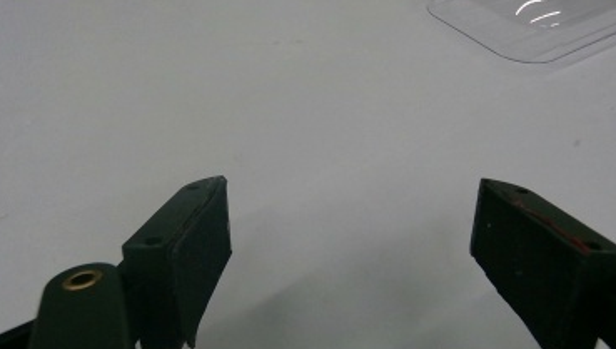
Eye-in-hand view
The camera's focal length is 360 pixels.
Report the depth value at point column 229, row 112.

9.7 inches

Depth-wise, point column 137, row 311 or point column 316, row 40: which comes first?

point column 137, row 311

Seen from the camera, which is farther off, point column 90, row 5 or point column 586, row 281?

point column 90, row 5

Let me know the depth of point column 162, row 149.

8.8 inches

9 inches — is point column 299, row 7 closer than that to the camera? Answer yes or no.

no

